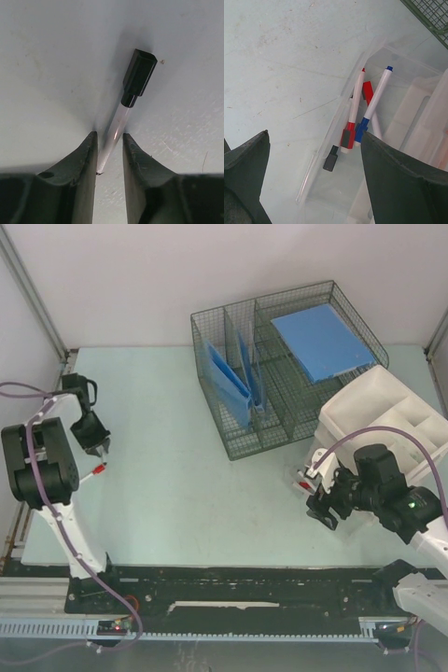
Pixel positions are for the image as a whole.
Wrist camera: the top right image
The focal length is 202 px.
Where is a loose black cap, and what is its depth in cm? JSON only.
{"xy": [331, 161], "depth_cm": 26.1}
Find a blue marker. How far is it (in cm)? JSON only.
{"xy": [374, 100], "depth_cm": 25.7}
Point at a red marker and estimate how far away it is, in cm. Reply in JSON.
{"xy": [354, 109], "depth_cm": 26.1}
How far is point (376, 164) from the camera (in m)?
0.112
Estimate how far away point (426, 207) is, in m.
0.062
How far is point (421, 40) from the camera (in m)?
0.291
